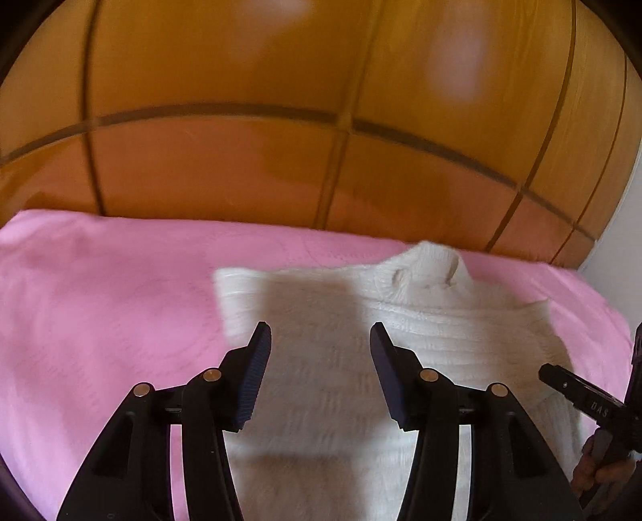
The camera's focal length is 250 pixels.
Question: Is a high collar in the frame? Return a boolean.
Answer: true

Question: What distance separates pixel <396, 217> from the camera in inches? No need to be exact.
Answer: approx. 13 inches

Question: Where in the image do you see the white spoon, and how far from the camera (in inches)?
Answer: no white spoon visible

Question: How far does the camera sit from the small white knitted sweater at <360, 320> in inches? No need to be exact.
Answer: approx. 8 inches

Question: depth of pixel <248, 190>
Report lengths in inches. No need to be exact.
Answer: approx. 11 inches

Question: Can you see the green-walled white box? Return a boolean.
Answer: false

